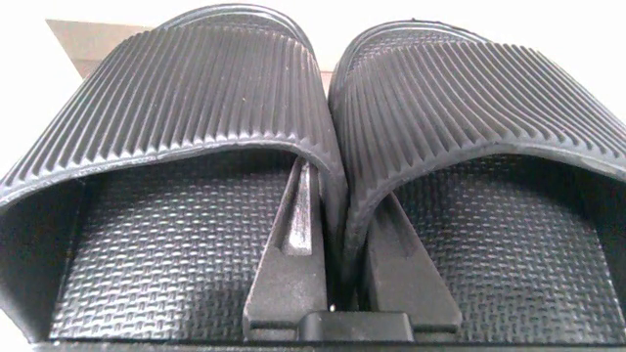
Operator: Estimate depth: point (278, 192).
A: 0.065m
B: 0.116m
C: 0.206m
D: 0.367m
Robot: B
